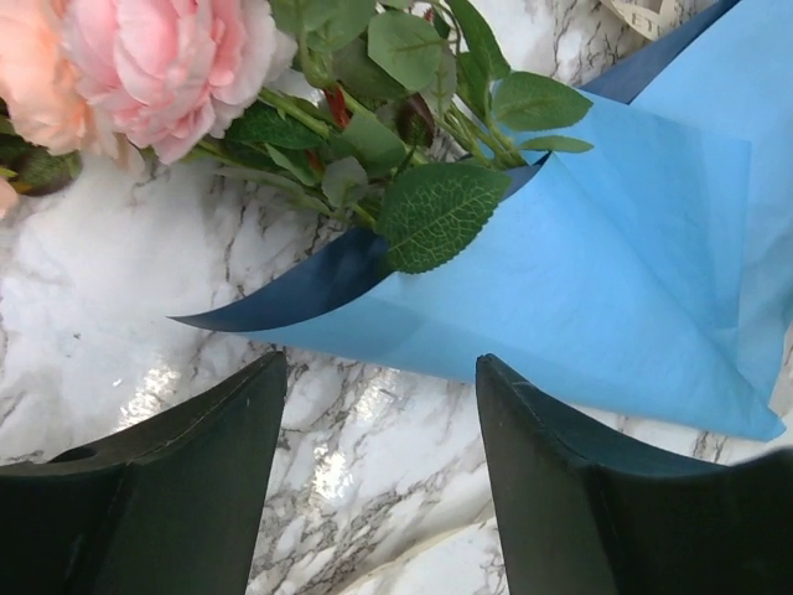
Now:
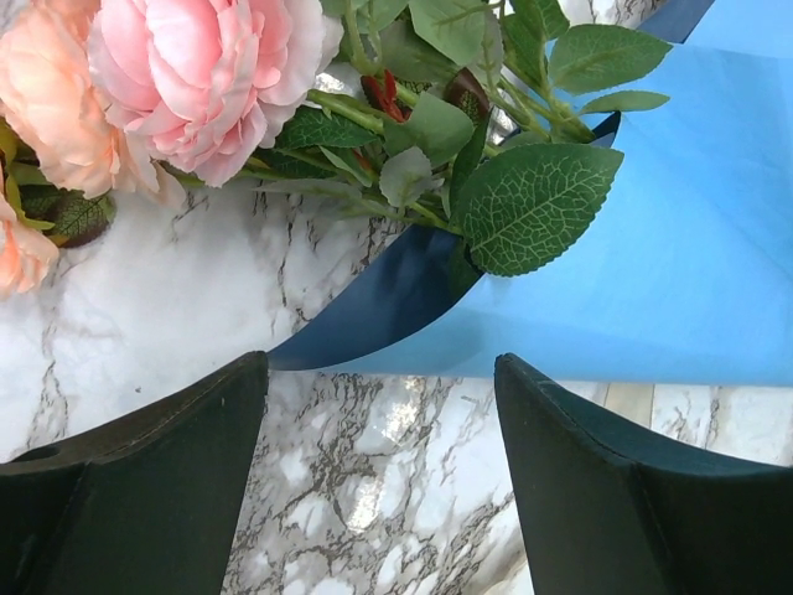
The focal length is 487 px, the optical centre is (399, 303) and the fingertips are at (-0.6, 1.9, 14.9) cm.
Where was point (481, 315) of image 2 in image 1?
[393, 307]
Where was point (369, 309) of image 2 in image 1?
[304, 293]
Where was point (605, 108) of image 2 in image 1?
[540, 147]
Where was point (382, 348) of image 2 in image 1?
[298, 322]
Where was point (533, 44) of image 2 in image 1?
[482, 80]
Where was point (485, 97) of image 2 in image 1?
[431, 121]
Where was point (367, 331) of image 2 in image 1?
[299, 315]
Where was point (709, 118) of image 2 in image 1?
[640, 171]
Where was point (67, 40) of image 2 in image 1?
[49, 13]
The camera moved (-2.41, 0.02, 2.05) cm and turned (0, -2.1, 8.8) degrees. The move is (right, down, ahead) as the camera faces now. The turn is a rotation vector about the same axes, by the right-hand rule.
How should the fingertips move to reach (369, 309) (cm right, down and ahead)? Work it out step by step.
Match in image 1: (304, 293)
Lens distortion: small
Without the rotation = (304, 293) rotated by (0, 2.1, -8.8) degrees = (322, 306)
Shift in x = 322 - 369 = -47 px
Pixels from centre = 322 - 399 = -77 px
Depth = (focal length × move right - pixels from centre × move ahead) / shift = (487 × (-2.41) - (-77) × 2.05) / (-47) = (-1173.67 - (-157.85)) / (-47) = -1015.82 / (-47) = 21.6 cm
Right of the camera = (x - centre x) × depth / focal length = (369 - 399) × 21.6 / 487 = -1.3 cm
Down from the camera = (y - centre y) × depth / focal length = (309 - 303) × 21.6 / 487 = 0.3 cm
Offset = (right, down, depth) - fingertips = (-1.3, 0.3, 21.6) - (-0.6, 1.9, 14.9) = (-0.7, -1.6, 6.7) cm
If I closed now, would that point be between the fingertips? no
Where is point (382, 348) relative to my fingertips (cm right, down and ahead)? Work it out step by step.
Match in image 1: (298, 322)
Lens distortion: small
Without the rotation = (298, 322) rotated by (0, 2.1, -8.8) degrees = (320, 336)
Shift in x = 320 - 382 = -62 px
Pixels from centre = 320 - 399 = -79 px
Depth = (focal length × move right - pixels from centre × move ahead) / shift = (487 × (-2.41) - (-79) × 2.05) / (-62) = (-1173.67 - (-161.95)) / (-62) = -1011.72 / (-62) = 16.3 cm
Right of the camera = (x - centre x) × depth / focal length = (382 - 399) × 16.3 / 487 = -0.6 cm
Down from the camera = (y - centre y) × depth / focal length = (348 - 303) × 16.3 / 487 = 1.5 cm
Offset = (right, down, depth) - fingertips = (-0.6, 1.5, 16.3) - (-0.6, 1.9, 14.9) = (0.0, -0.4, 1.4) cm
If I closed now, would that point be between the fingertips? maybe
